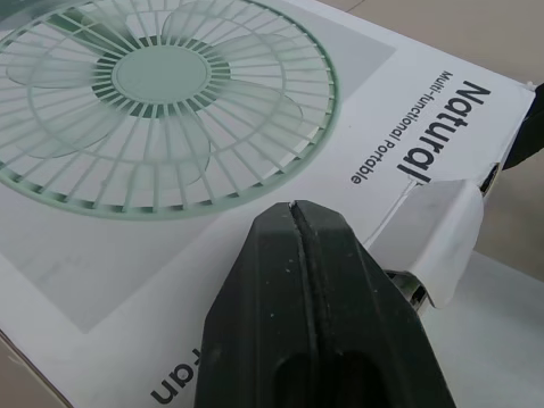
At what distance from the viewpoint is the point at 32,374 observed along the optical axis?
3.09 inches

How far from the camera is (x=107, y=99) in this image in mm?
125

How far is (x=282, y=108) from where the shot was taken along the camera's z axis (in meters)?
0.127

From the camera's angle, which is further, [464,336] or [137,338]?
[464,336]

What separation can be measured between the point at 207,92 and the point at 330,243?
2.81 inches

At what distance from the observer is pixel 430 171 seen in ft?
0.385

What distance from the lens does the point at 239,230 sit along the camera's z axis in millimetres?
100

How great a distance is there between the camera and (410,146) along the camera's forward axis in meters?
0.123

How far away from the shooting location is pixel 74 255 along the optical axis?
92mm

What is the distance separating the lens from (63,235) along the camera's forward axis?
9.5 cm

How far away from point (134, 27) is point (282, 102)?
0.063 metres

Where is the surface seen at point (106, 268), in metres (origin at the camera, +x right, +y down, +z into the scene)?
(-0.034, 0.013, 0.091)

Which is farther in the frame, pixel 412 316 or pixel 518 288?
pixel 518 288

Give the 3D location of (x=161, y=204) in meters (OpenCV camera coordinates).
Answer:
(-0.025, 0.000, 0.102)

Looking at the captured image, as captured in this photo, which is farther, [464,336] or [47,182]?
[464,336]

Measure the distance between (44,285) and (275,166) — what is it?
5.8 cm

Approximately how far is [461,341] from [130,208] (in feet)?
0.454
